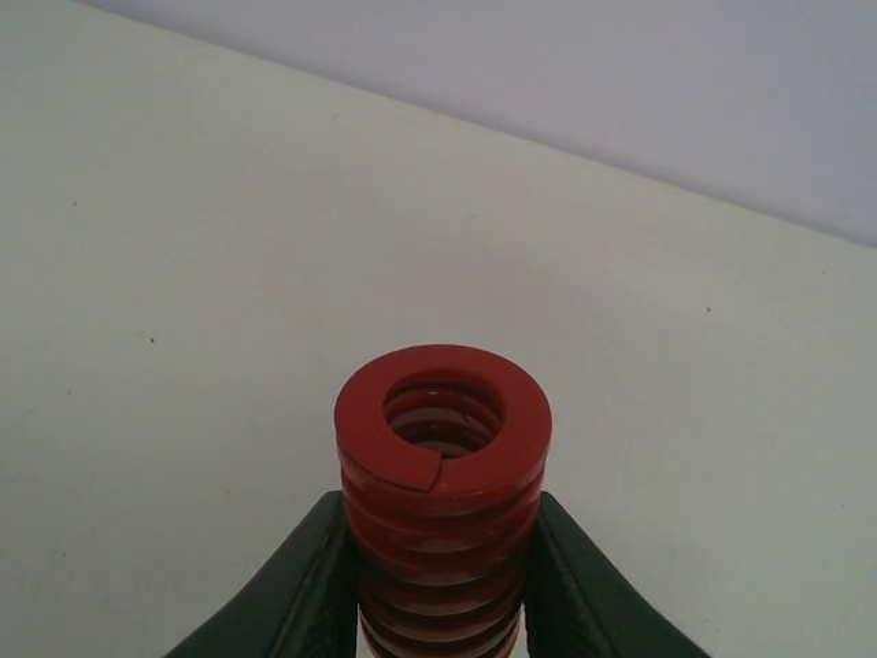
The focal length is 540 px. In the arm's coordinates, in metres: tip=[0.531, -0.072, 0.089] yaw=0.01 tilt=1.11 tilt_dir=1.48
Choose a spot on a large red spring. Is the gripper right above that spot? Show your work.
Large red spring: at (443, 425)
Spot straight below the gripper: (440, 527)
Offset right in the picture ≈ -0.002 m
Offset up in the picture ≈ 0.013 m
Picture right, in the arm's axes = (cos(yaw), sin(yaw)) = (cos(0.01), sin(0.01)) = (1.000, 0.010)
Picture up, in the arm's axes = (-sin(yaw), cos(yaw)) = (-0.010, 1.000)
Move = offset right × picture right + offset up × picture up = -0.002 × (1.000, 0.010) + 0.013 × (-0.010, 1.000) = (-0.002, 0.013) m
Target = tip + move = (0.531, -0.072) + (-0.002, 0.013) = (0.529, -0.059) m
Distance to move = √((-0.002)² + 0.013²) = 0.013 m
Lined up (within 0.02 m)? 0.013 < 0.02, so yes
